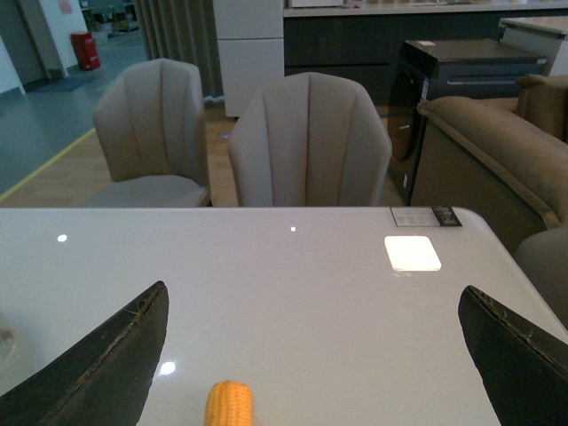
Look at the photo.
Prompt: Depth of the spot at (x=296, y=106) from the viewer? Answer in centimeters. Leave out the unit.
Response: 100.9

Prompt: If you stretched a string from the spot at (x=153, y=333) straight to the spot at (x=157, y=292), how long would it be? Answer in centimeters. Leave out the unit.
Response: 1.0

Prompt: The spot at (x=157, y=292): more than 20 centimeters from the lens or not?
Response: no

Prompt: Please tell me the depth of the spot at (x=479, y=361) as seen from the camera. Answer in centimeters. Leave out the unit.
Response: 9.2

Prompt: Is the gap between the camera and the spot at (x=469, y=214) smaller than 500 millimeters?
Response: no

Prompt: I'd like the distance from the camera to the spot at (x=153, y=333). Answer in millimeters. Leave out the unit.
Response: 89

